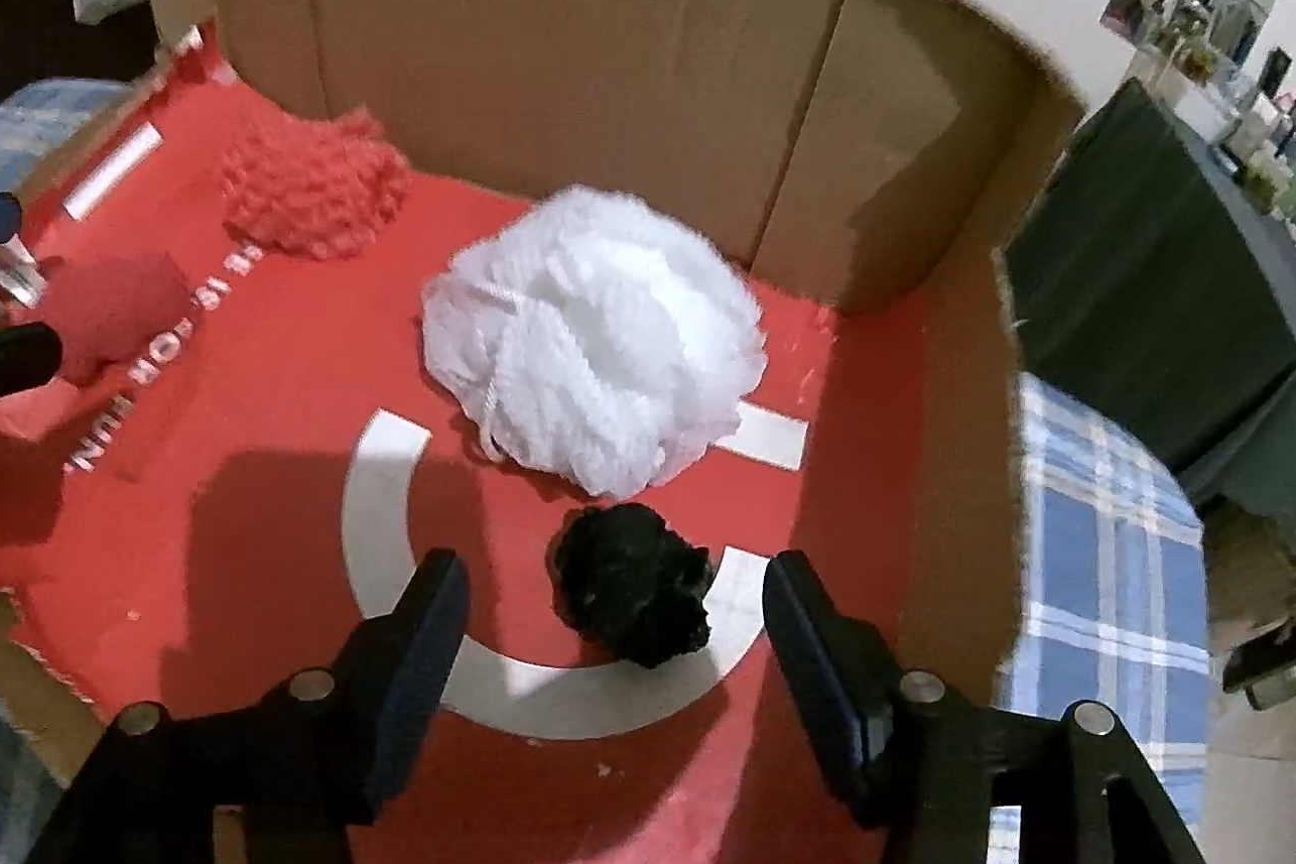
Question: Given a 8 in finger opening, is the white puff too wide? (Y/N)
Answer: N

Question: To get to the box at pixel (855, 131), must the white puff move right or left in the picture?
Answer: right

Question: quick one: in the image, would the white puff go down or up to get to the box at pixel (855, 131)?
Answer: up

